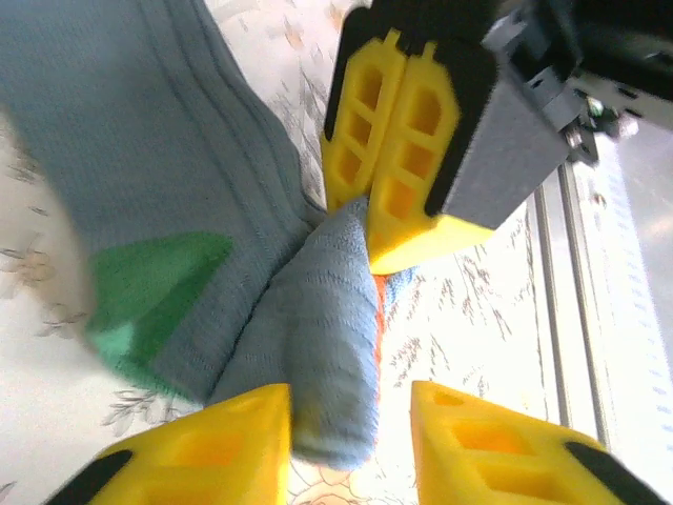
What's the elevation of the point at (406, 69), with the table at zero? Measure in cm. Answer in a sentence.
Measured up from the table, the point at (406, 69) is at 7.8 centimeters.

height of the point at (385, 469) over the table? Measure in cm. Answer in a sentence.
The point at (385, 469) is 0.0 centimeters above the table.

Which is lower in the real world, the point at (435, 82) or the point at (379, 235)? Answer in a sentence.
Of the point at (435, 82) and the point at (379, 235), the point at (379, 235) is lower.

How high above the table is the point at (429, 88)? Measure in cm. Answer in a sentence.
Relative to the table, the height of the point at (429, 88) is 8.3 centimeters.

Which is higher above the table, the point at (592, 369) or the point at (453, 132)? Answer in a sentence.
The one that's higher is the point at (453, 132).

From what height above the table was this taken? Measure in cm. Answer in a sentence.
The camera is 13.5 centimeters above the table.

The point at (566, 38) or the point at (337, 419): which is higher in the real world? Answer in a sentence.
The one that's higher is the point at (566, 38).

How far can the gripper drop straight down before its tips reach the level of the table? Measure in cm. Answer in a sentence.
The fingertips are 4.9 centimeters off the table.

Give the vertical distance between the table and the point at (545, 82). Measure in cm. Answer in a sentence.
Relative to the table, the height of the point at (545, 82) is 9.3 centimeters.

